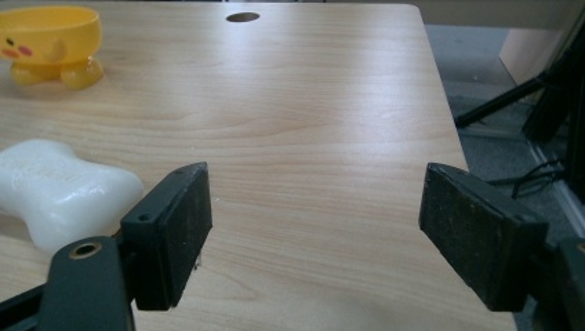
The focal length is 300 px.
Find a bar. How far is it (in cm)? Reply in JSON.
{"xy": [58, 189], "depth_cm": 13.9}
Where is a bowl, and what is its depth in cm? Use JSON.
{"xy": [50, 43], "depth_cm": 25.0}
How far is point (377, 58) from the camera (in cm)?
30.3
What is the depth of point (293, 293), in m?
0.126
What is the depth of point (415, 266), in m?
0.132
